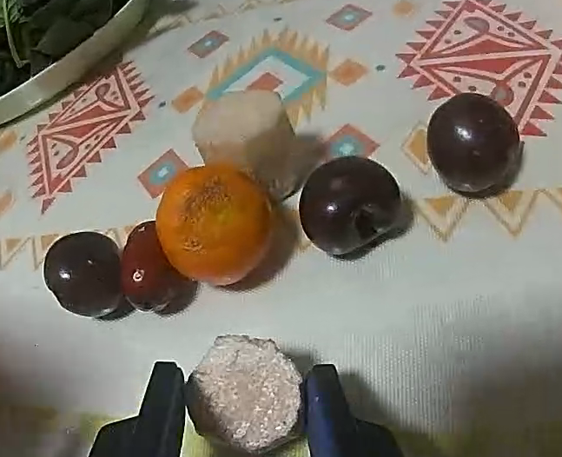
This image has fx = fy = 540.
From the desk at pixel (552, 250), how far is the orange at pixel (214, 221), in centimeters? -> approximately 9 centimeters
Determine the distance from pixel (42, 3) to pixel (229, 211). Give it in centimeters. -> approximately 18 centimeters
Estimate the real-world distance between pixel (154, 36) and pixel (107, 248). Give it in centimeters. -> approximately 17 centimeters
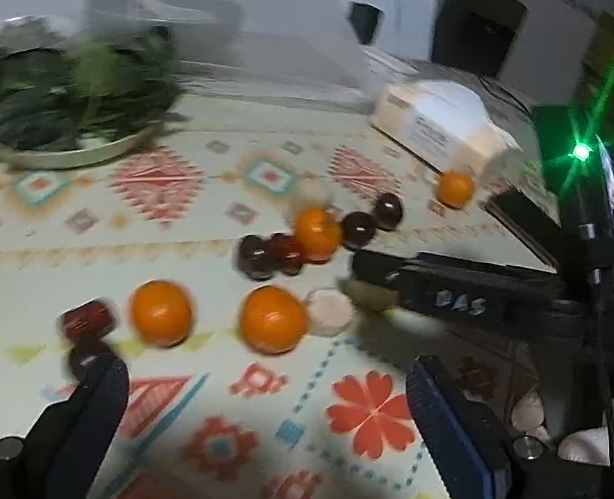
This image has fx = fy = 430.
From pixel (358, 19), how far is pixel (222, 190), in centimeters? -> approximately 46 centimeters
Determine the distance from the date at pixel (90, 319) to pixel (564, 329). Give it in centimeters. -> approximately 21 centimeters
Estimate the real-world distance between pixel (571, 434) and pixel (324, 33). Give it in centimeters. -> approximately 45 centimeters
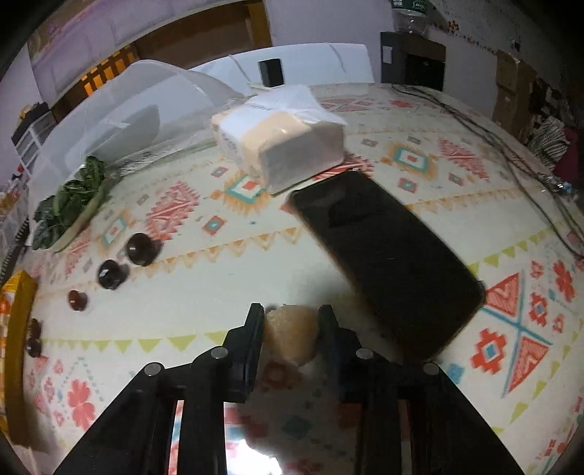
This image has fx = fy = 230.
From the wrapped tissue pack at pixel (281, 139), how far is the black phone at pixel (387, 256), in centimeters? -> approximately 12 centimeters
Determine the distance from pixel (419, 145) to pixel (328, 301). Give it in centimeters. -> approximately 24 centimeters
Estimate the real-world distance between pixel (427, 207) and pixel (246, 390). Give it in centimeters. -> approximately 19 centimeters
